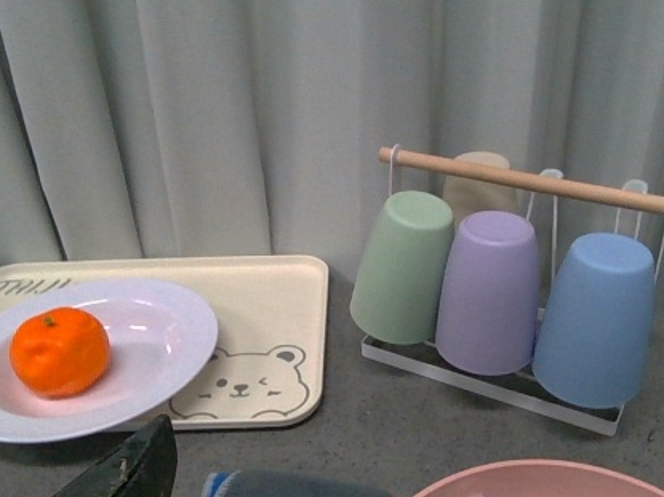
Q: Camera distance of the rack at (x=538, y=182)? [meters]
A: 0.478m.
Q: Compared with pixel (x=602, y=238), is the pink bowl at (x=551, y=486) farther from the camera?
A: No.
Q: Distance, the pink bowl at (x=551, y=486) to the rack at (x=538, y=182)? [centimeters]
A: 24.5cm.
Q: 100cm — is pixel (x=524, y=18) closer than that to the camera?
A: Yes.
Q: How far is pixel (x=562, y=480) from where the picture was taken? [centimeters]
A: 30.7cm.
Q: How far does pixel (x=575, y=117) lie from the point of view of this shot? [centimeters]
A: 63.3cm.
